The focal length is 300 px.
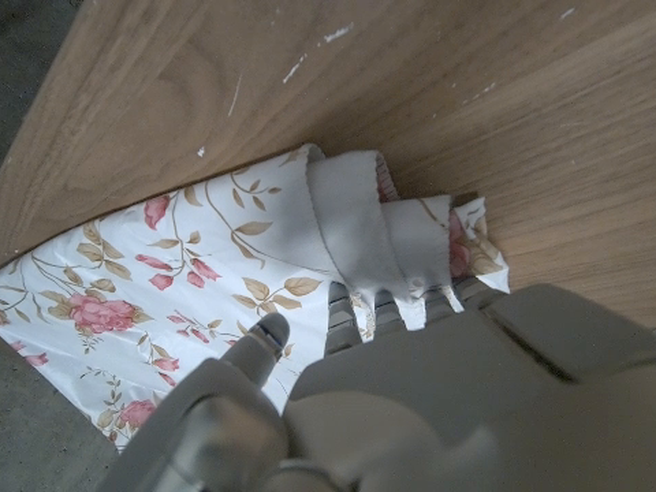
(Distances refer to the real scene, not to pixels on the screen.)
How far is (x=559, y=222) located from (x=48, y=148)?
299 millimetres

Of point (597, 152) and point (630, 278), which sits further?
point (630, 278)

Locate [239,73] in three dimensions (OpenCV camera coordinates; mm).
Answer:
(-38, -68, 134)

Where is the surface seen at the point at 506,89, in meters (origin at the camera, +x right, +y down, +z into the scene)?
(0.067, -0.053, 0.112)

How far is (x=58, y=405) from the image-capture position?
903 millimetres

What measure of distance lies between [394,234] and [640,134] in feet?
0.319

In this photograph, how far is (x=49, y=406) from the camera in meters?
0.889

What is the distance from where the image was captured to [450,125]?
0.415 ft

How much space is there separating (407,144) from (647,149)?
0.091 meters

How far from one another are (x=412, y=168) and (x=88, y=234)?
0.770ft

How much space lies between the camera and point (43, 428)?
866 millimetres

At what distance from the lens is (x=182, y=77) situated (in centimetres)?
14.1

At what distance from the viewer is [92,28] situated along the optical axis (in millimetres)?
135

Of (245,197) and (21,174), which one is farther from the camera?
(21,174)

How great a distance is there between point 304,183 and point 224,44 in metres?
0.059

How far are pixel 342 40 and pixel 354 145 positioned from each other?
0.131 ft

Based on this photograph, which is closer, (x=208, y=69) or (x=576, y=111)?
(x=576, y=111)

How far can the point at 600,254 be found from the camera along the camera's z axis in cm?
15.4

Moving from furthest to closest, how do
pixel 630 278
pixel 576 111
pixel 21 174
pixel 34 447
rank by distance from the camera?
pixel 34 447, pixel 21 174, pixel 630 278, pixel 576 111

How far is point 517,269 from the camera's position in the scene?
173 millimetres

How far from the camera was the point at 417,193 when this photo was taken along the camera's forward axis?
0.155 meters

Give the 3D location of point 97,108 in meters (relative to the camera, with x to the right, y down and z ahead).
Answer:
(-0.121, -0.067, 0.167)

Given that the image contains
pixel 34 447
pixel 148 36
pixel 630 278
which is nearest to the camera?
pixel 148 36
